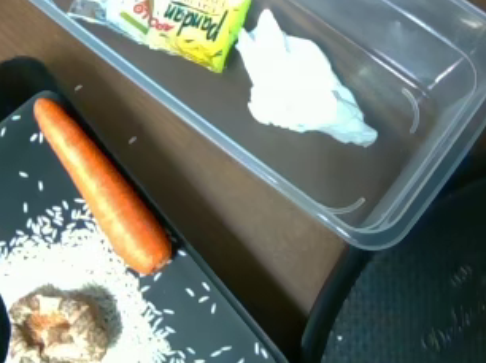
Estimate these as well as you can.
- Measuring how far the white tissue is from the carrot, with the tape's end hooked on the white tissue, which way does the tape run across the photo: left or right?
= left
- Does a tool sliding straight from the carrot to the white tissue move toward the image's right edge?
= yes
